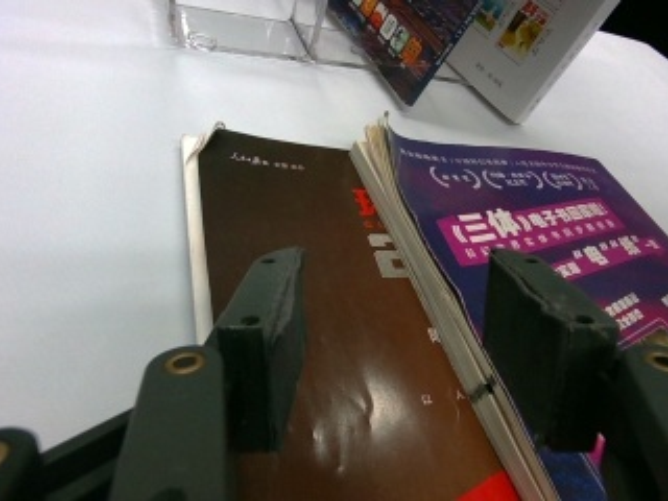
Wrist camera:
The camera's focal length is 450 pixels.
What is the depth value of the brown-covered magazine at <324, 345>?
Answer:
6 in
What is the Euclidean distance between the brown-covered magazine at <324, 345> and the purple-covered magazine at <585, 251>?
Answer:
6 in
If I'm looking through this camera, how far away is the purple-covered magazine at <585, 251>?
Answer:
8 in
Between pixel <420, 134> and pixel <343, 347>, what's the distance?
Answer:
6 in
